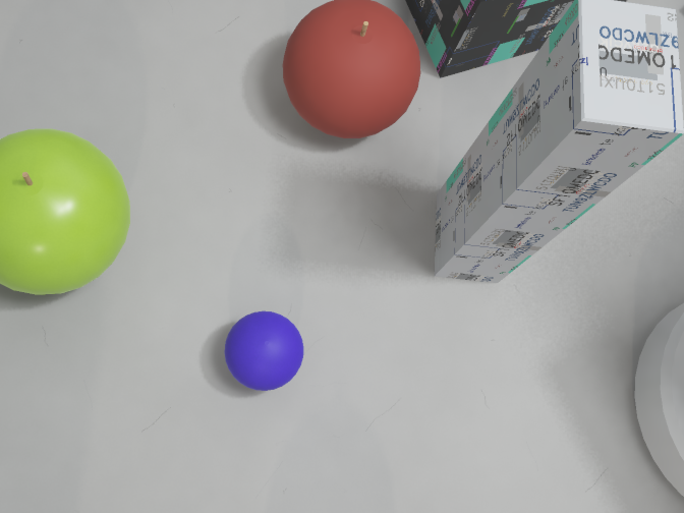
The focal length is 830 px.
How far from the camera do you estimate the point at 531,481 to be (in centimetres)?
43.8

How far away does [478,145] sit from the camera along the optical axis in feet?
1.318

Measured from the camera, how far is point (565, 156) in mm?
307

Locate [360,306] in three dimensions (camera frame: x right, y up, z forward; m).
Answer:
(0.010, -0.027, 0.452)

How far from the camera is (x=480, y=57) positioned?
494mm

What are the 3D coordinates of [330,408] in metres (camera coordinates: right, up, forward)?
(-0.006, -0.079, 0.433)

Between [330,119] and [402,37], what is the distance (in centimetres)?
5.6

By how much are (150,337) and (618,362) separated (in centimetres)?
25.6

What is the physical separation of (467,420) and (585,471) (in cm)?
6.8

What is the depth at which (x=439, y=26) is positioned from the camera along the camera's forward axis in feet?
1.575

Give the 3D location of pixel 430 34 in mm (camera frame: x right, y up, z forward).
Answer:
(52, 132, 495)

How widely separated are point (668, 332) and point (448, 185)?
0.457 feet

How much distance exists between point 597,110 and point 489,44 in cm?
21.1

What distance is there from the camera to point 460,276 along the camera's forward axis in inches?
18.08

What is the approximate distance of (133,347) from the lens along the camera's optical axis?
42.7cm

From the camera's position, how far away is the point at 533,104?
330 millimetres

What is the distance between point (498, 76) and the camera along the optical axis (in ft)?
1.666
